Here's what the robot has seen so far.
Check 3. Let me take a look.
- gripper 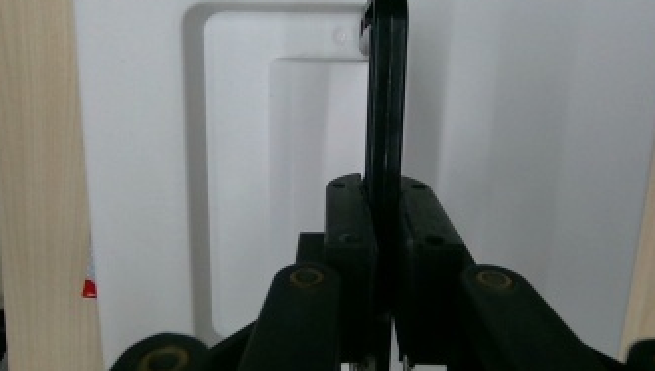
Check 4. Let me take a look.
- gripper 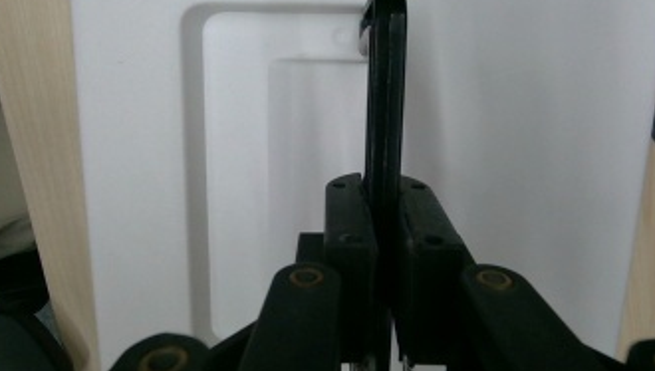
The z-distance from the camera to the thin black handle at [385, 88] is 8.6 centimetres.
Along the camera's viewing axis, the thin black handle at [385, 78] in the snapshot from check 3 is 8.6 centimetres out.
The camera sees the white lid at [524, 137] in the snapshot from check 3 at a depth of 16.6 centimetres.
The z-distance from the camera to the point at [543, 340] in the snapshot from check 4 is 5.8 centimetres.
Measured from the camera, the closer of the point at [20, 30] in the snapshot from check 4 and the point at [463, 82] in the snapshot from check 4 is the point at [463, 82] in the snapshot from check 4.
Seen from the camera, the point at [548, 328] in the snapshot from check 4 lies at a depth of 6.0 centimetres.
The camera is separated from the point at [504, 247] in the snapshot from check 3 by 17.5 centimetres.
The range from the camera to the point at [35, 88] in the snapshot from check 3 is 29.1 centimetres.
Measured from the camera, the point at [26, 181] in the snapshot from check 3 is 30.2 centimetres away.
